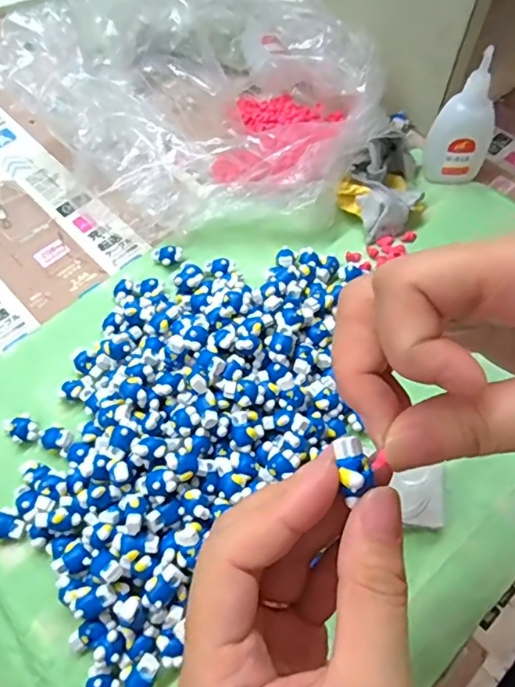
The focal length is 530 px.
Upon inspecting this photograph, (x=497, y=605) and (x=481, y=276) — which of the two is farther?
(x=497, y=605)

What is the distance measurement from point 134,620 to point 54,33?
14.98 inches

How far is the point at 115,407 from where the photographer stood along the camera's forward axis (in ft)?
0.97

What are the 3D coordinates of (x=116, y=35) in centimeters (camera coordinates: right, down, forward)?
(-11.5, -25.2, 43.2)

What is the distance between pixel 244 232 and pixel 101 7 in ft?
0.73

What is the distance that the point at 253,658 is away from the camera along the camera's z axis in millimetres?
145

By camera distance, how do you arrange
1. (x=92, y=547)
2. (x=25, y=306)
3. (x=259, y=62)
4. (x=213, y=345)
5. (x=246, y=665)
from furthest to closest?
(x=259, y=62) > (x=25, y=306) > (x=213, y=345) > (x=92, y=547) > (x=246, y=665)

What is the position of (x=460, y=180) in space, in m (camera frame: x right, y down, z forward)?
(0.156, -0.125, 0.409)

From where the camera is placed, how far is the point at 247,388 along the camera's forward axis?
0.964 feet

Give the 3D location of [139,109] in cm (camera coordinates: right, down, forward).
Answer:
(-9.3, -18.5, 41.9)

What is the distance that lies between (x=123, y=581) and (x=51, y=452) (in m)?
0.09

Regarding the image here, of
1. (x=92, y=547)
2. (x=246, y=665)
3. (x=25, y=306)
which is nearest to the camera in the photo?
(x=246, y=665)

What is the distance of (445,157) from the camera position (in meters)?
0.40

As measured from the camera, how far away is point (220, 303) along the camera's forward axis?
325 millimetres

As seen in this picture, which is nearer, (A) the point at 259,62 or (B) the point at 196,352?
(B) the point at 196,352

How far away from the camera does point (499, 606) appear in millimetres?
270

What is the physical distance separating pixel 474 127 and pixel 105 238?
277 millimetres

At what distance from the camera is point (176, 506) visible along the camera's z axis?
27.2cm

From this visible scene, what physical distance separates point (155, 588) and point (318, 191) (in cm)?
26.3

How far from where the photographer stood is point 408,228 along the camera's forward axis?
1.275 feet

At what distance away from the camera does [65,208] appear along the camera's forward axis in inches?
16.18

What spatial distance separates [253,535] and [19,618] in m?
0.19
